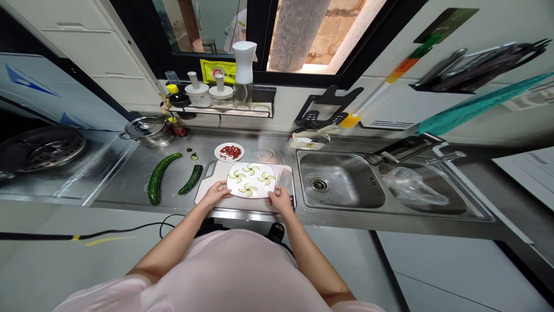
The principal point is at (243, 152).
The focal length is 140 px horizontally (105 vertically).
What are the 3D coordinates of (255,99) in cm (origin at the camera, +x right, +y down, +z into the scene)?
(4.6, -27.2, 53.0)

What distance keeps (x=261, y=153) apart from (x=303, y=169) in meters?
0.349

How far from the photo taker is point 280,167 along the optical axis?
630 mm

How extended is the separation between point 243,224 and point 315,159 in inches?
35.34

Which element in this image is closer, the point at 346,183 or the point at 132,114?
the point at 132,114

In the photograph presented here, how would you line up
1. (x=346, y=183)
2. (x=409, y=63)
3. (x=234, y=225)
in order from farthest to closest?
(x=234, y=225) → (x=346, y=183) → (x=409, y=63)

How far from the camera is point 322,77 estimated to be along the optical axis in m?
0.491

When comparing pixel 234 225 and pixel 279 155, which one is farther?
pixel 234 225

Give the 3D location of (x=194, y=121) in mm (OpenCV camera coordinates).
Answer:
(-253, -216, 709)

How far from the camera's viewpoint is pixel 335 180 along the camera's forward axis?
81.7 cm

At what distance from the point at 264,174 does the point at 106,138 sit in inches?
33.77

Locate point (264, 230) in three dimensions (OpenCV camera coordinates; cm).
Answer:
(17.7, 86.7, 116.3)

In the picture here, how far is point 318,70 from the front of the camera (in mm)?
592

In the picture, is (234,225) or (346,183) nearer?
(346,183)

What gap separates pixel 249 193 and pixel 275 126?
17.87 inches

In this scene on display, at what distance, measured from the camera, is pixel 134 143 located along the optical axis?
0.724 metres

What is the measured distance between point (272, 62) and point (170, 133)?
63.0 cm

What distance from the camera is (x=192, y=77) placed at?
1.319 feet

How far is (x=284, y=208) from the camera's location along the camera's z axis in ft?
1.344

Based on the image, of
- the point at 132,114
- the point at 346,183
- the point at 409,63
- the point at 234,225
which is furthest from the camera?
the point at 234,225

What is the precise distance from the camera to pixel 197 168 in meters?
0.597

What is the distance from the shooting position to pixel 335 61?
58.5 centimetres

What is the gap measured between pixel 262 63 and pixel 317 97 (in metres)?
0.247
